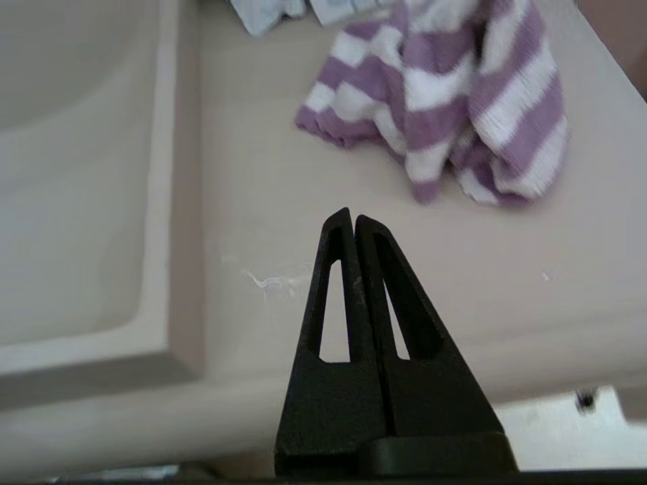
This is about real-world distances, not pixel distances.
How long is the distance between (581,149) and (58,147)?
0.474m

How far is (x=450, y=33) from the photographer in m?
0.293

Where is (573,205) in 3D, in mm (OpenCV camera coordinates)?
(188, -28, 323)

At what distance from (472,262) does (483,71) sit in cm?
13.0

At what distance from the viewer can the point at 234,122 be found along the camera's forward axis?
381mm

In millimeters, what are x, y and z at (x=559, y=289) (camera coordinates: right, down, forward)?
(159, 32, 289)

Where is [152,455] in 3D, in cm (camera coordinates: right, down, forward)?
(-10.4, 13.0, 26.2)

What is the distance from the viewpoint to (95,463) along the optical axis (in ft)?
0.852

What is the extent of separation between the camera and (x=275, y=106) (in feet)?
1.264

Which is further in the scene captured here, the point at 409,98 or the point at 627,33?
the point at 627,33

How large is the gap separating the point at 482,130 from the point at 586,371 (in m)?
0.166

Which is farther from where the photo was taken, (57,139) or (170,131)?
(57,139)

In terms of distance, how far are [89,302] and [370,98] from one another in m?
0.263

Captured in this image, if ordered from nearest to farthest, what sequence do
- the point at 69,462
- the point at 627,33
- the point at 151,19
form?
the point at 69,462 < the point at 151,19 < the point at 627,33

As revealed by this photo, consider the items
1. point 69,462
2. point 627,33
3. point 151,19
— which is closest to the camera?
point 69,462

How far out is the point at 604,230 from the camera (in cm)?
31.1

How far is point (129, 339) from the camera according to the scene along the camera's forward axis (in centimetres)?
23.2

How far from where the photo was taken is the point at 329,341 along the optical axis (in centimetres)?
27.6

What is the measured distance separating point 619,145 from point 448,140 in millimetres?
165

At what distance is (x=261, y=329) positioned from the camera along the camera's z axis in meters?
0.287

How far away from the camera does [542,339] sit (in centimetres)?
27.2

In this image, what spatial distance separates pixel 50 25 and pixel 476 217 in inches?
15.06
